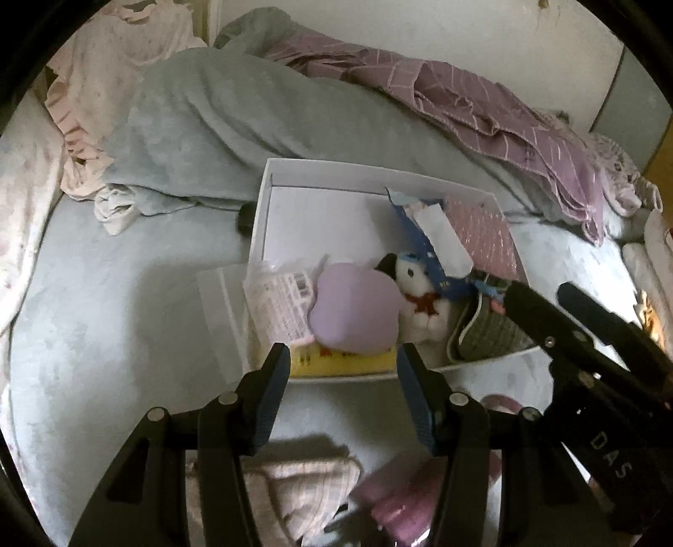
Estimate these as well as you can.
Is the spot at (312, 239) nearer than 10cm to the camera or not? (Y/N)
N.

Say which is nearer to the lens: the spot at (514, 288) or the spot at (127, 267). Reply in plain English.
Between the spot at (514, 288) and the spot at (127, 267), the one that comes first in depth is the spot at (514, 288).

Can you see whether the spot at (384, 394) or the spot at (215, 254) is farther from the camera? Reply in plain English.
Measured from the camera, the farther of the spot at (384, 394) and the spot at (215, 254) is the spot at (215, 254).

Please tell me the depth of the spot at (303, 136) as seen from the camera. Reply in plain English.
The spot at (303, 136) sits 21.5cm from the camera.

Estimate the distance between the camera and the spot at (282, 141). Reply in plain English.
The spot at (282, 141) appears at a camera distance of 21.5cm.

